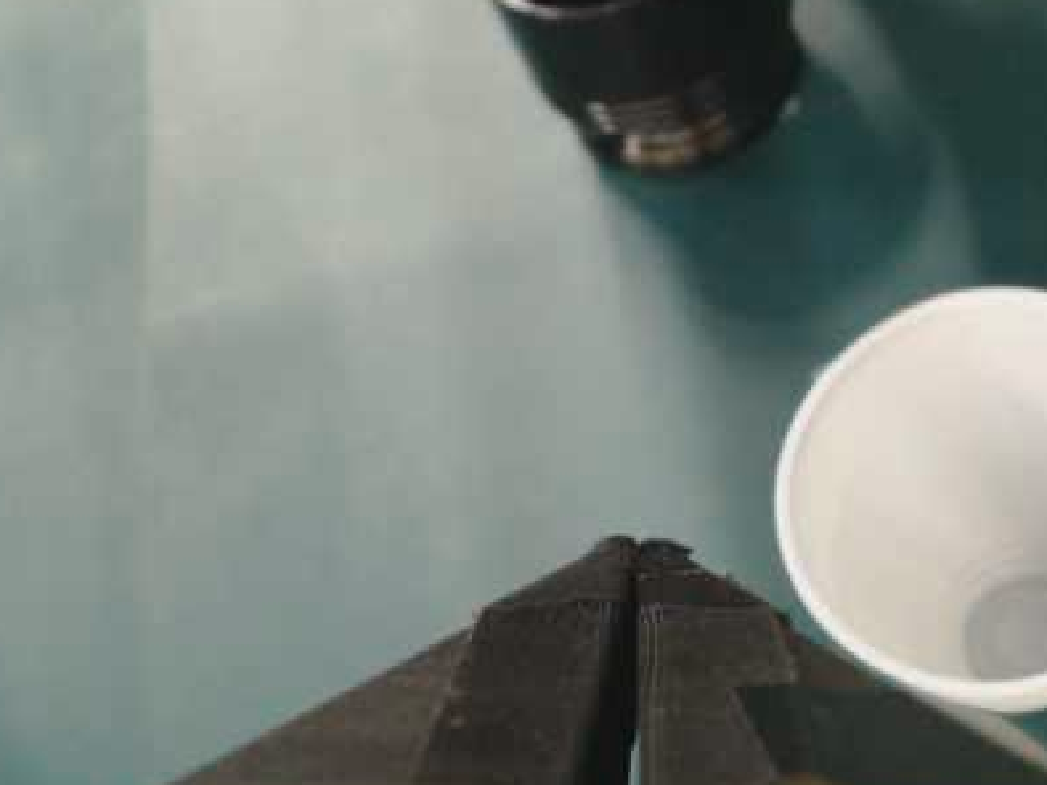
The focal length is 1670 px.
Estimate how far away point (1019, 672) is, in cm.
35.2
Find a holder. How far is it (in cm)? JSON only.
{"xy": [637, 6], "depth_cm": 36.1}
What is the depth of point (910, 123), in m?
0.417
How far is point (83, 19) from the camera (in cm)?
52.4
